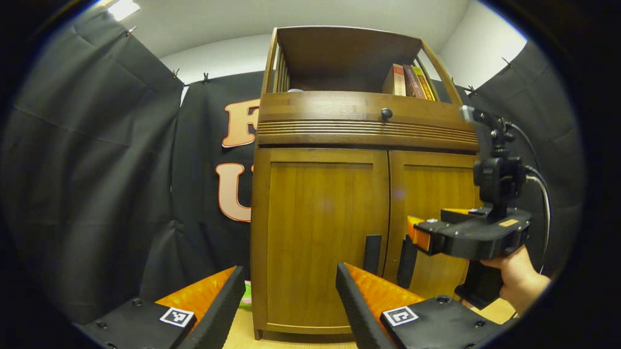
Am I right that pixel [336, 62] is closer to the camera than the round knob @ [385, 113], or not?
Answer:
No.
